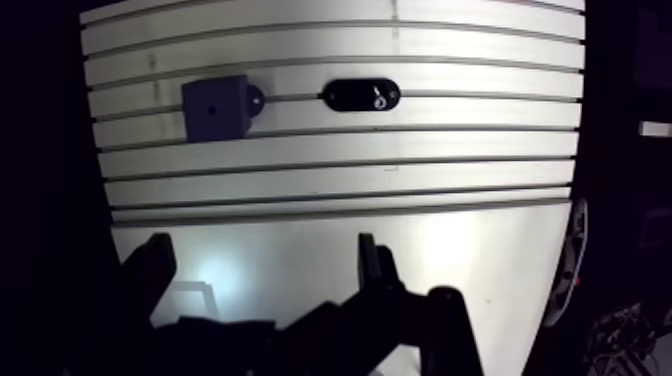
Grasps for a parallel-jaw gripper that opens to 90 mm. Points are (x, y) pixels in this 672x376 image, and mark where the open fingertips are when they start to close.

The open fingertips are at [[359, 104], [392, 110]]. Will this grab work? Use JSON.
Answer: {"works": true}

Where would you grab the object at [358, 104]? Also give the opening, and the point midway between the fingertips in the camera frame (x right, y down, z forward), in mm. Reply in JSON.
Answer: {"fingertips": [[363, 89], [388, 107]], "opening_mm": 41, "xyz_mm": [59, -134, 500]}

